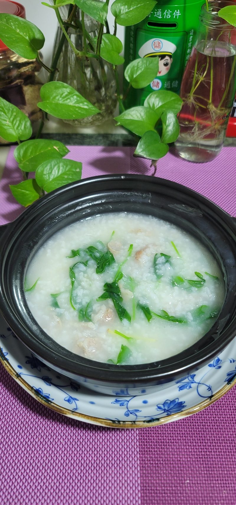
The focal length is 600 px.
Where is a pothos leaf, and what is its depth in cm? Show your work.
Pixel: (65, 102)
Edges: (40, 92), (96, 113)
Apparent size = sqrt((96 - 40)^2 + (113 - 92)^2) = 60 px
Real size ≈ 6.3 cm
Distance = focal length * real size / apparent size = 600 * 6.3 / 60 = 63.0 cm
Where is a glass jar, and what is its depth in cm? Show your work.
Pixel: (87, 72)
Edges: (65, 8), (102, 121)
Apparent size = sqrt((102 - 65)^2 + (121 - 8)^2) = 119 px
Real size ≈ 14.7 cm
Distance = focal length * real size / apparent size = 600 * 14.7 / 119 = 74.1 cm
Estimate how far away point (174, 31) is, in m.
0.68
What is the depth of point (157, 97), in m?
0.66
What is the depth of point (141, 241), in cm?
60.7
